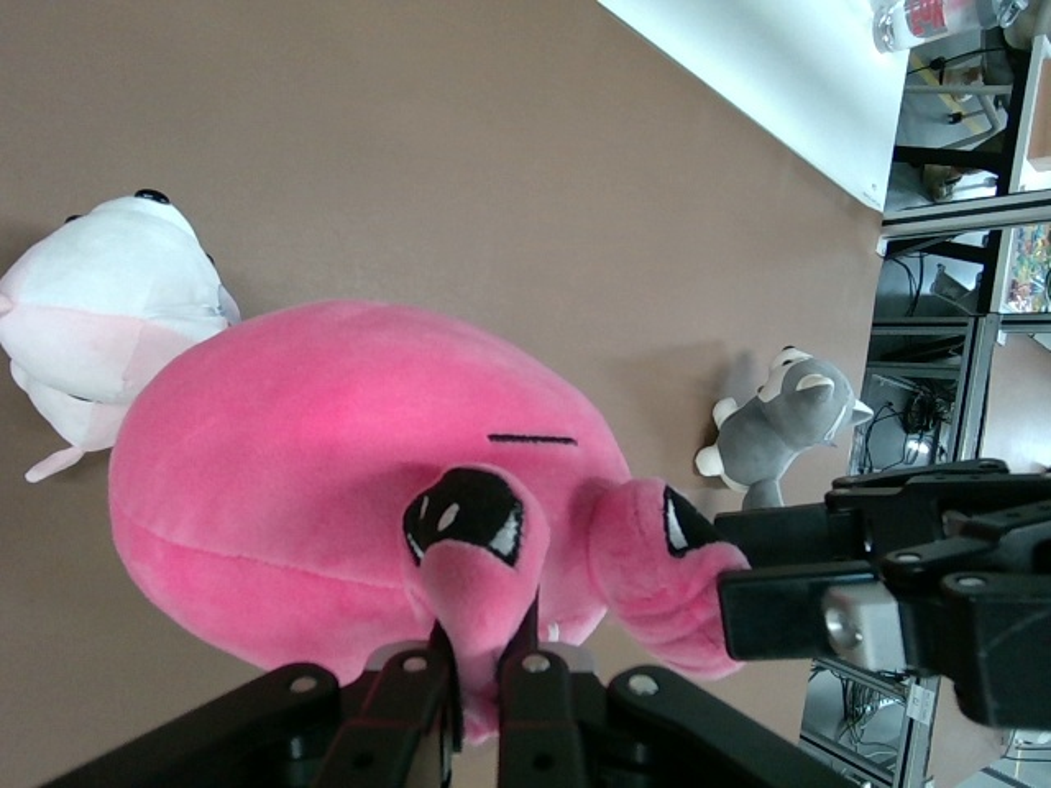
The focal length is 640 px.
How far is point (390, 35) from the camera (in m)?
0.535
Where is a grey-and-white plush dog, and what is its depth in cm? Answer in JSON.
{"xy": [805, 403], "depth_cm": 73.5}
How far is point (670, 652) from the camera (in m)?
0.163
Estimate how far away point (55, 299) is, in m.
0.290
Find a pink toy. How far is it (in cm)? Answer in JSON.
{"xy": [345, 475], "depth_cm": 16.3}
